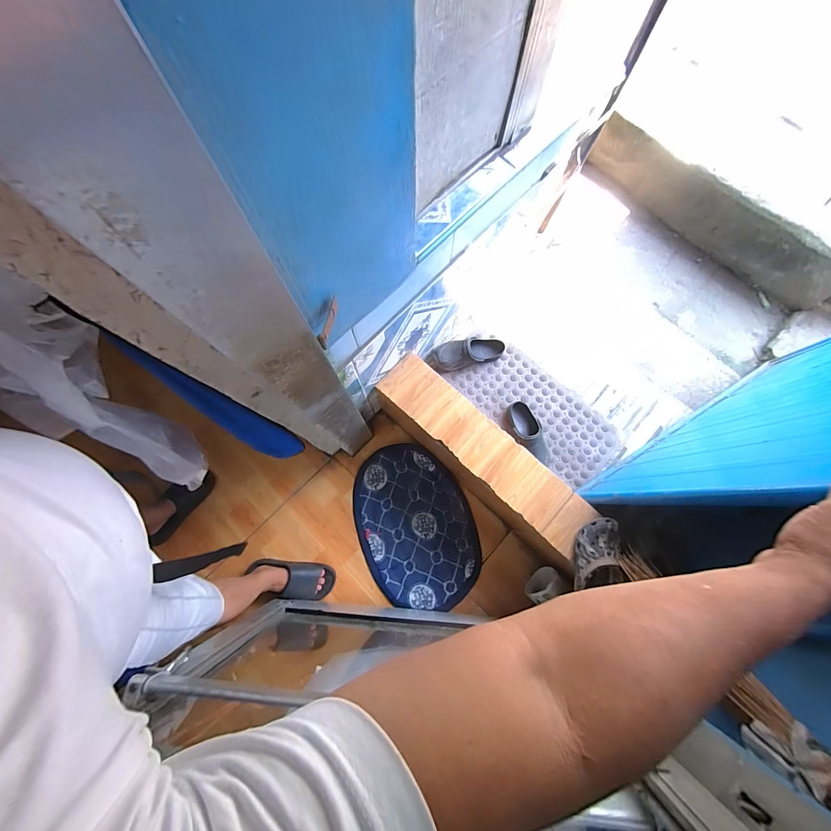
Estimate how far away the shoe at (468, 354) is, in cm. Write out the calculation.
Edges: (431, 365), (505, 346)
Actual size parallel to the image plane ≈ 27.3 cm
Size in the image = √((505 − 431)² + (365 − 346)²) = 76 px
Focal length ≈ 360 px
Distance from the camera = focal length × actual size / size in the image = 360 × 27.3 / 76 = 129.3 cm
